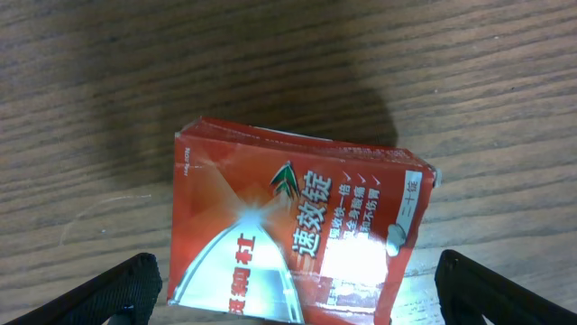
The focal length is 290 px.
camera to the red tablet box located at x=297, y=217 distance pls
Measure in metres. 0.097 meters
camera to the surface at x=472, y=210 distance pls
Measure in metres. 0.138 meters
camera to the surface at x=278, y=146 distance pls
Measure in metres. 0.095 meters
camera to the surface at x=343, y=162 distance pls
Measure in metres. 0.095 meters
camera to the surface at x=234, y=229 distance pls
Measure in metres. 0.098 meters
camera to the surface at x=351, y=125 distance pls
Measure in metres. 0.125 meters
